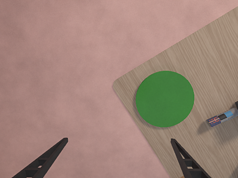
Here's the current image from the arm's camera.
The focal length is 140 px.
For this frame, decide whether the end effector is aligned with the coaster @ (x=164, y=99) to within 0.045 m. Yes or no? no
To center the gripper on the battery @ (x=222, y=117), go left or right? From what I can see, right.
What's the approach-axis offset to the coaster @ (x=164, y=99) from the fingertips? Something like 9.7 cm.
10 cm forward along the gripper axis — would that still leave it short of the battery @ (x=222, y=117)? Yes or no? no
